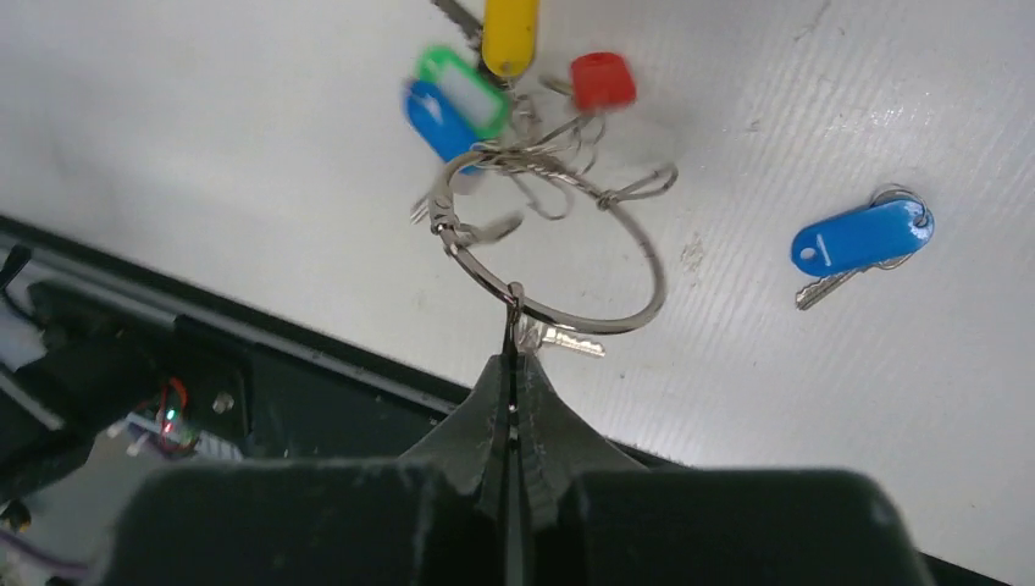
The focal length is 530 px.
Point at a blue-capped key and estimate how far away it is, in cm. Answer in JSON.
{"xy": [436, 121], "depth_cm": 23.5}
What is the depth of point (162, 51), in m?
0.279
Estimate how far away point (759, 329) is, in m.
0.238
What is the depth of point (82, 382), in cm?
34.0
